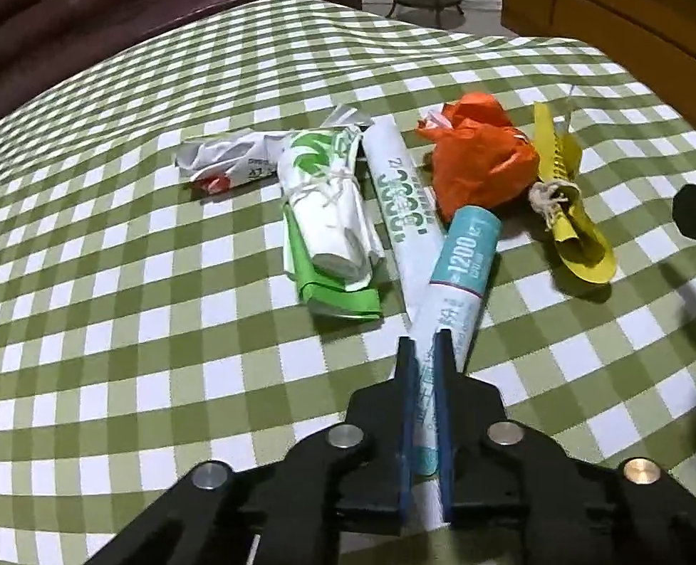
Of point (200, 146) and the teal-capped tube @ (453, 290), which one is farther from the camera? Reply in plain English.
Seen from the camera, of the teal-capped tube @ (453, 290) and point (200, 146) the further one is point (200, 146).
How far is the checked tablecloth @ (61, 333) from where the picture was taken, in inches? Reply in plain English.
Along the camera's viewing axis, the checked tablecloth @ (61, 333) is 6.4 inches out.
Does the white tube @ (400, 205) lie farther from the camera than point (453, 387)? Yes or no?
yes
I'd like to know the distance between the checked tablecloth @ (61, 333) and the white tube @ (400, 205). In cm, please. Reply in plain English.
The Euclidean distance from the checked tablecloth @ (61, 333) to the white tube @ (400, 205) measures 15.9 centimetres.
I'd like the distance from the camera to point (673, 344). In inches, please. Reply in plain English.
Point (673, 344) lies at roughly 4.8 inches from the camera.
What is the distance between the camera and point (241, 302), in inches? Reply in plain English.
Point (241, 302) is at a depth of 6.4 inches.
